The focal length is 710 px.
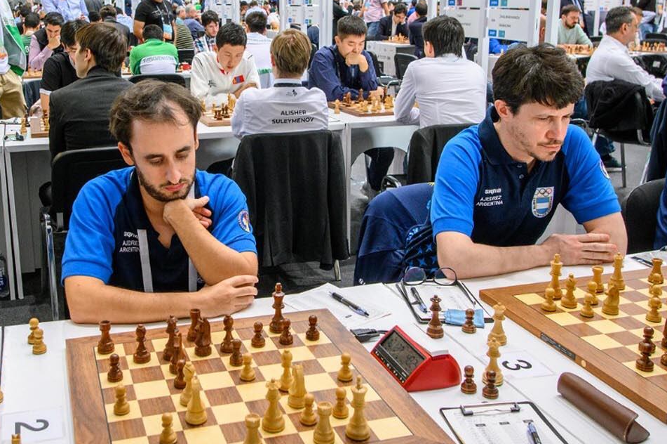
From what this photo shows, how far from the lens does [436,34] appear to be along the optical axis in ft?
16.0

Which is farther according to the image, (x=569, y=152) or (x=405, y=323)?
(x=569, y=152)

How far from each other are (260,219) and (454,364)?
7.76ft

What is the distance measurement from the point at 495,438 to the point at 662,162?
10.2 ft

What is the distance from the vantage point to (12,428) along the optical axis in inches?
54.5

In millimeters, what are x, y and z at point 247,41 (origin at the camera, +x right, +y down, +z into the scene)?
(-848, -1772, 6790)

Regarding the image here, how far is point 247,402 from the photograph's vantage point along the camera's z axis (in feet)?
4.83

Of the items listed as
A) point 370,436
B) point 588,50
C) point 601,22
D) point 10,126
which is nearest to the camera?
point 370,436

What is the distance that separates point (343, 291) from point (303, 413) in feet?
2.28

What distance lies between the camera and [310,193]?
3.95m

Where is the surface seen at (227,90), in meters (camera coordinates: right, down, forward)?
(-0.92, -1.13, 5.96)

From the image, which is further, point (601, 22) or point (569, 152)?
point (601, 22)

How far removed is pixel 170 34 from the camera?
10.1 m

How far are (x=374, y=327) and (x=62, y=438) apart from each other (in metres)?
0.83

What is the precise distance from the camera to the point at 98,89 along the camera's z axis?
12.2ft

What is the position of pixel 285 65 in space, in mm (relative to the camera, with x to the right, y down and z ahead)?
(-297, -956, 4252)

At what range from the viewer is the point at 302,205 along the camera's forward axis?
3967 mm

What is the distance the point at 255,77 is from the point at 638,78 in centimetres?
331

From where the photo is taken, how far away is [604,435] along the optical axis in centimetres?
148

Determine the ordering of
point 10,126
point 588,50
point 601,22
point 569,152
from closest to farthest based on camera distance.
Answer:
1. point 569,152
2. point 10,126
3. point 588,50
4. point 601,22

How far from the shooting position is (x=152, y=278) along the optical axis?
82.0 inches

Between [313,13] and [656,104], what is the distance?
4.17 m

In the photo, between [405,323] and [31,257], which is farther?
[31,257]
